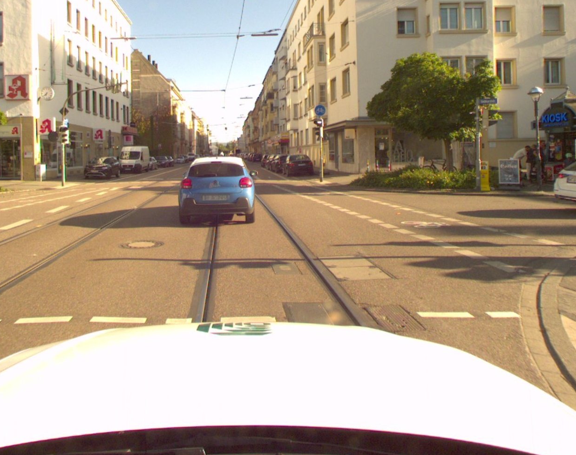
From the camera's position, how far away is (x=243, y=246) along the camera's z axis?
302 inches

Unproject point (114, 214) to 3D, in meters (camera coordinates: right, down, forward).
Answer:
(-4.74, -0.33, 11.89)

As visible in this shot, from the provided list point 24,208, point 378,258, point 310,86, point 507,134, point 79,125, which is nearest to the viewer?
point 378,258

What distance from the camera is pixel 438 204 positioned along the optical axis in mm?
14067

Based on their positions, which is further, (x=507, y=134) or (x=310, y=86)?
(x=310, y=86)

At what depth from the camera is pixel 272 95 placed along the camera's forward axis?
76012mm

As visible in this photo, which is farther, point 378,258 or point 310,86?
point 310,86

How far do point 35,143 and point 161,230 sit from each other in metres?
21.5

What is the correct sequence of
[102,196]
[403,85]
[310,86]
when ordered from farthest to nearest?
1. [310,86]
2. [403,85]
3. [102,196]

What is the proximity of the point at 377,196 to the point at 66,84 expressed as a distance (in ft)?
74.7

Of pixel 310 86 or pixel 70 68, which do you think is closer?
pixel 70 68

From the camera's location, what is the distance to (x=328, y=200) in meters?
15.2

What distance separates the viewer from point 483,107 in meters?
18.1

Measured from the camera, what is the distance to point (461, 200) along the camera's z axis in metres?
15.3

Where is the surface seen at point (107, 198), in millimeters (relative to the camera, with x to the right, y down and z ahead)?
(-6894, -1066, 16484)

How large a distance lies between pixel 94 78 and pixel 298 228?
3478 cm

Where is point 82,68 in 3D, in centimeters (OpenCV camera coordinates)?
(-1687, -1270, 3364)

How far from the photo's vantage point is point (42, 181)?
26.0 metres

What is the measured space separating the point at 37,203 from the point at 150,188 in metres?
6.57

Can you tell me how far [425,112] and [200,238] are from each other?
1312 cm

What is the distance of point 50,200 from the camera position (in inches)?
613

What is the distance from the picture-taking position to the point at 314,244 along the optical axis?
25.9 ft

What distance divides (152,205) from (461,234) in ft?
29.4
